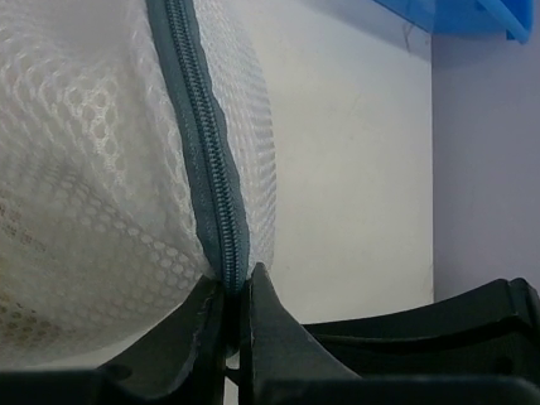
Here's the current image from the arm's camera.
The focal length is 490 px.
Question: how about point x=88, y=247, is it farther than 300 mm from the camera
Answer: No.

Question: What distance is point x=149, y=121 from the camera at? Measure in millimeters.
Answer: Approximately 120 mm.

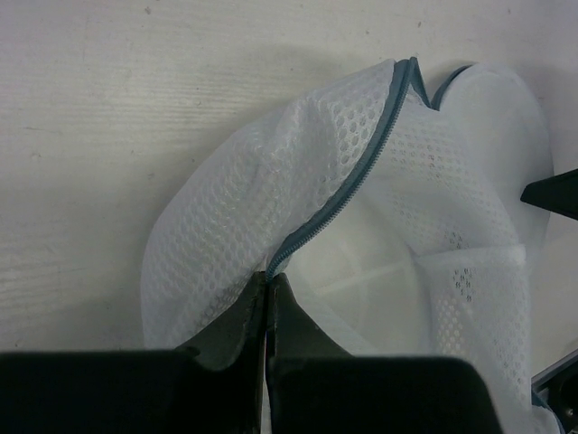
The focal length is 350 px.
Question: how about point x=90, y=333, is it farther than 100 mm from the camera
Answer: Yes.

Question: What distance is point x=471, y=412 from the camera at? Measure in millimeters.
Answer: Approximately 31 mm.

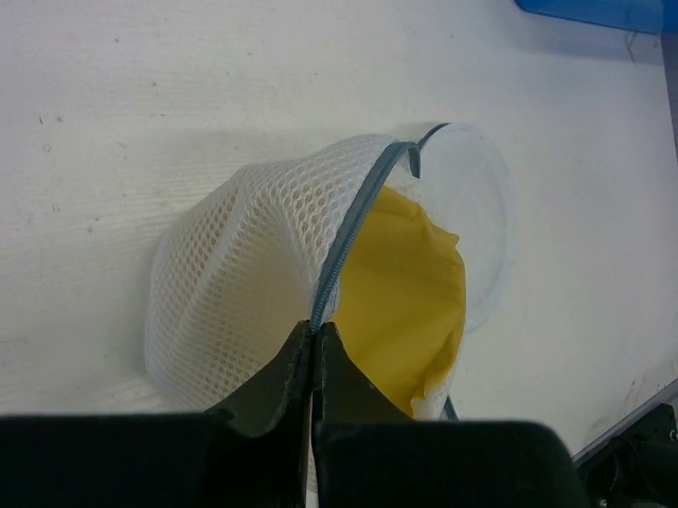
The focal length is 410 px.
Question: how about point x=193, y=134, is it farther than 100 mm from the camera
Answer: Yes.

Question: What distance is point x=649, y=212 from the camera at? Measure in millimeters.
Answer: Approximately 532 mm.

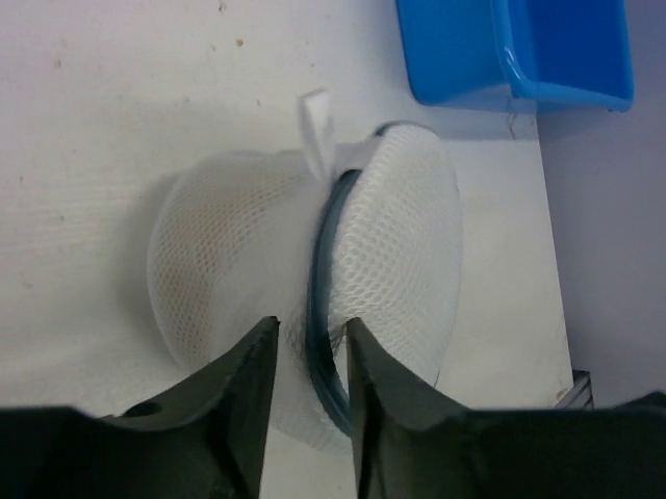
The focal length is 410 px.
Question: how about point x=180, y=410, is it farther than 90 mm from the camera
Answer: No.

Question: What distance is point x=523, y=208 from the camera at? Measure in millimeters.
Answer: Approximately 609 mm.

